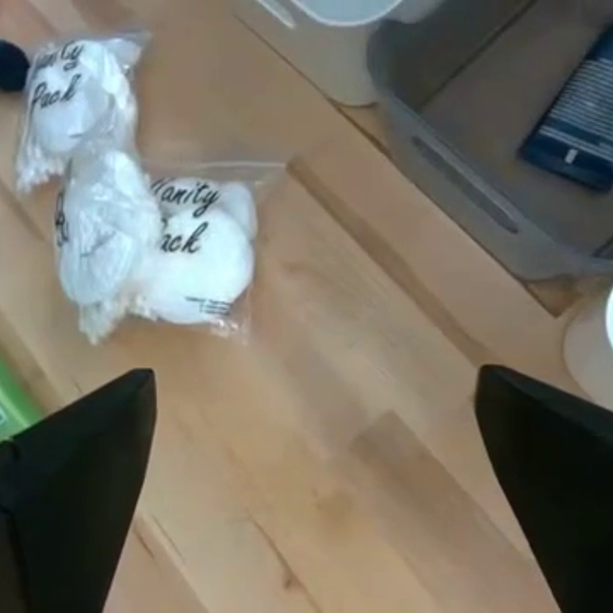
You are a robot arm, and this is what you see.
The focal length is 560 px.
Which side of the dark tube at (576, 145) is its near side to the gripper, left or right, as the camera sees it? left
If the dark tube were nudged away from the picture's centre line, which way would it travel, left or right? right
